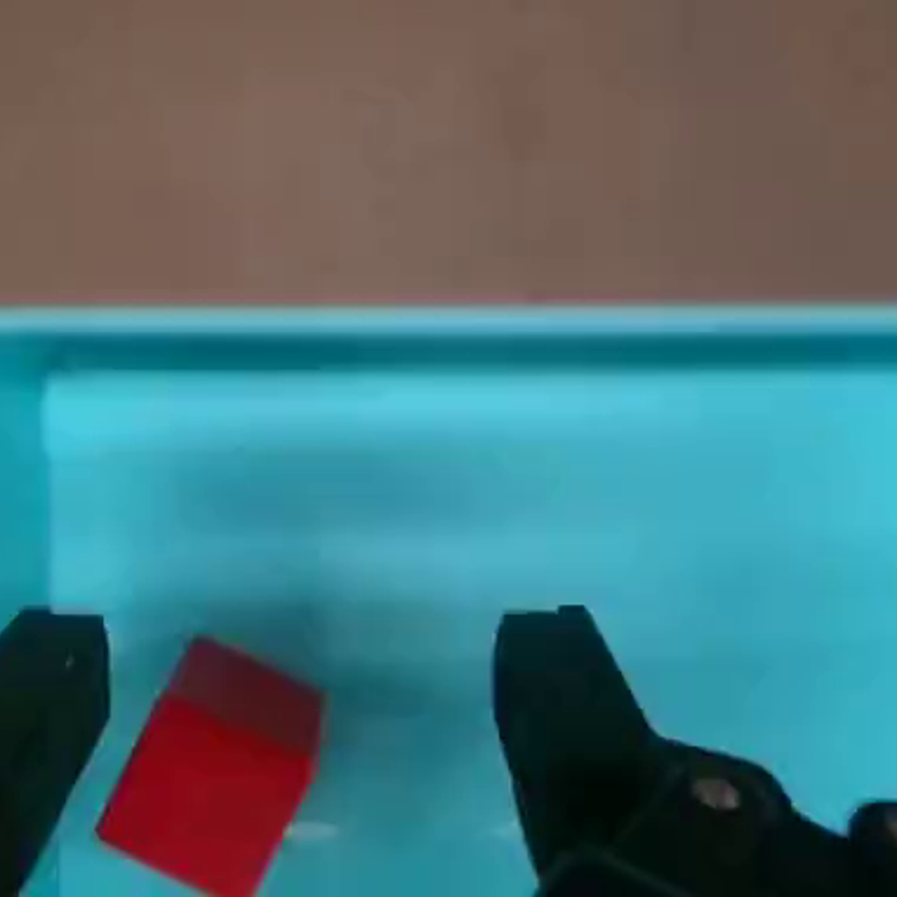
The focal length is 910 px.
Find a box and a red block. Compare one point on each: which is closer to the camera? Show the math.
Box: at (825, 521), depth ≈ 30.0 cm
Red block: at (220, 768), depth ≈ 25.4 cm
Compare the depths: 25.4 < 30.0
Closer: red block
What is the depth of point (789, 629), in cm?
30.2
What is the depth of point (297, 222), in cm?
29.7
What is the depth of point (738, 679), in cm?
30.3
